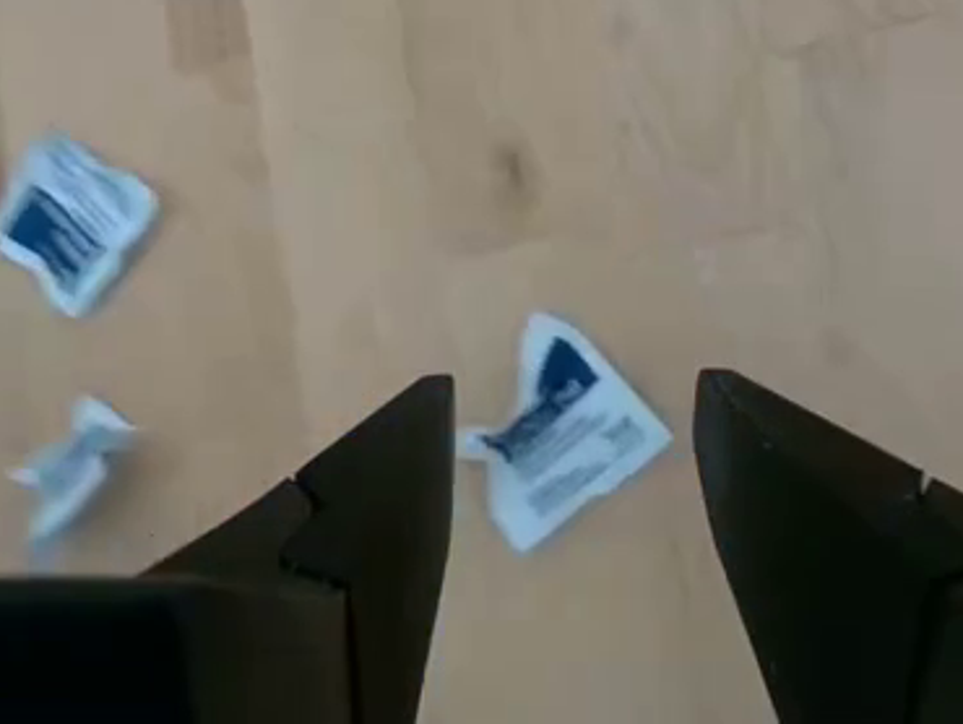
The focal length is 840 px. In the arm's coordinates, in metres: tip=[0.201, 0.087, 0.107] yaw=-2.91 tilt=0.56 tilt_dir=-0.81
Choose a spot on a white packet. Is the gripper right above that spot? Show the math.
White packet: pixel (586, 436)
Spot straight below the gripper: (660, 383)
Error right in the picture ≈ -0.019 m
Error up in the picture ≈ -0.013 m
Picture right, in the arm's axes = (cos(yaw), sin(yaw)) = (cos(-2.91), sin(-2.91)) = (-0.973, -0.230)
Picture up, in the arm's axes = (-sin(yaw), cos(yaw)) = (0.230, -0.973)
Move = error right × picture right + error up × picture up = -0.019 × (-0.973, -0.230) + (-0.013) × (0.230, -0.973) = (0.015, 0.017) m
Goal = tip + move = (0.201, 0.087) + (0.015, 0.017) = (0.216, 0.104) m
Length of the move = √(0.015² + 0.017²) = 0.023 m
Lined up (within 0.02 m)? 0.023 ≥ 0.02, so no
